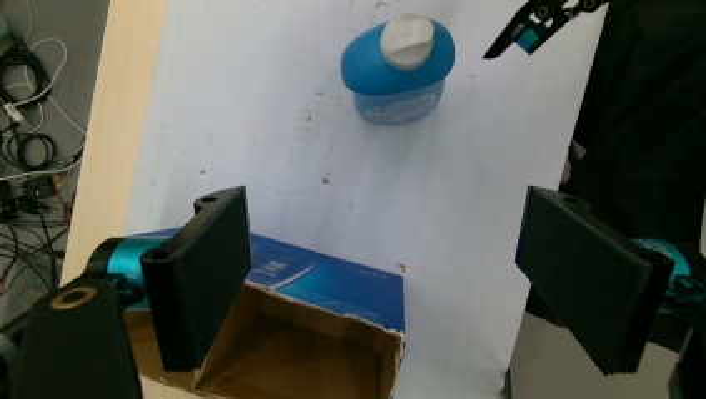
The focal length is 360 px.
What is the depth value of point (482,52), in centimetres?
40.4
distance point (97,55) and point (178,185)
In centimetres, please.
104.7
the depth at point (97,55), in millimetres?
1168
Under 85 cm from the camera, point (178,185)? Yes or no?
yes
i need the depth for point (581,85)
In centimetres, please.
39.6
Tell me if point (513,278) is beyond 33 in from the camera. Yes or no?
no
